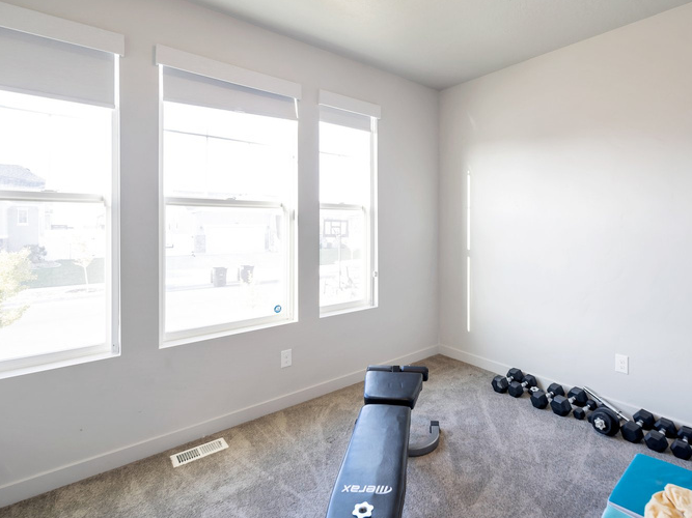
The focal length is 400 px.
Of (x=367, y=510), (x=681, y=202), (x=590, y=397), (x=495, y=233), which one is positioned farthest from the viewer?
(x=495, y=233)

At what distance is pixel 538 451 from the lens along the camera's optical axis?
2.39 meters

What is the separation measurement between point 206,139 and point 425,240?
216 centimetres

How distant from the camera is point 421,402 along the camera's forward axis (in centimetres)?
309

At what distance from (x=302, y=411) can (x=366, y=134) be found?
2288 millimetres

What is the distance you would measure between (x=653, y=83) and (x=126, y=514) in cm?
387

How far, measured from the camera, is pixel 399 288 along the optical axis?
149 inches

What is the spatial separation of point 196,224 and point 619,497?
2691 mm

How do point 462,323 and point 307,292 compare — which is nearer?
point 307,292

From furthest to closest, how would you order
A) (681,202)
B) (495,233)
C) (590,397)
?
(495,233) > (590,397) > (681,202)

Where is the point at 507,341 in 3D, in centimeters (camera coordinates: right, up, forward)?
(146, -73, 345)

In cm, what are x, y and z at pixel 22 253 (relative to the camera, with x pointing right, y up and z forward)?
(-160, 5, 237)

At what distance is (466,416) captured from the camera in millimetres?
2851

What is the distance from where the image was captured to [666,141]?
7.45ft

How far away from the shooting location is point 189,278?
2833 mm

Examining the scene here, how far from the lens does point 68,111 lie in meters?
2.41

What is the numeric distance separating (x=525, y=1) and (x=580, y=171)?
1287 mm

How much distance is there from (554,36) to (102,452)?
3.91 meters

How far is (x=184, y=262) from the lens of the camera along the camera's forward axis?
110 inches

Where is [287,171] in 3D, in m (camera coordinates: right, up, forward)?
(-0.40, 0.67, 3.11)

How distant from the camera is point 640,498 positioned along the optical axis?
4.88ft

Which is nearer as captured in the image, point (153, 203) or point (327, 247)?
point (153, 203)

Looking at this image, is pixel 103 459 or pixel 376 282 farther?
pixel 376 282
